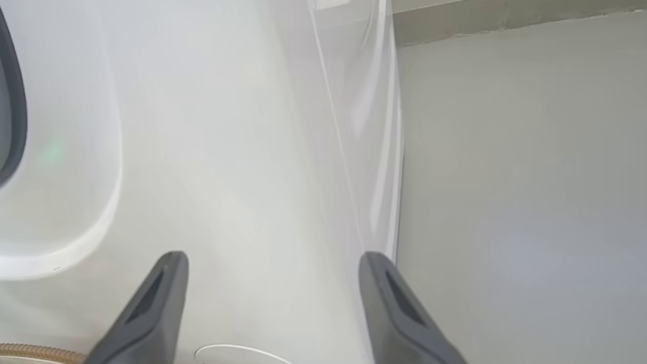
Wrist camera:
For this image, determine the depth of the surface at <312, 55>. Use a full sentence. Relative to the camera, the surface at <312, 55> sits at a depth of 18.6 centimeters.
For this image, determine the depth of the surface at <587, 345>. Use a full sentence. Relative to the camera, the surface at <587, 345> sits at a depth of 39.2 centimeters.
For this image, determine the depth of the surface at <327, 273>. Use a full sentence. Relative to the camera, the surface at <327, 273> sits at a depth of 23.4 centimeters.
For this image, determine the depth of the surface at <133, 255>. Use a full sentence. Relative to the camera, the surface at <133, 255> sits at a depth of 25.4 centimeters.
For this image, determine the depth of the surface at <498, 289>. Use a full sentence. Relative to the camera, the surface at <498, 289> sits at a depth of 45.0 centimeters.
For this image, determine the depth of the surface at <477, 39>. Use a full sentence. Relative to the camera, the surface at <477, 39> sits at a depth of 84.6 centimeters.
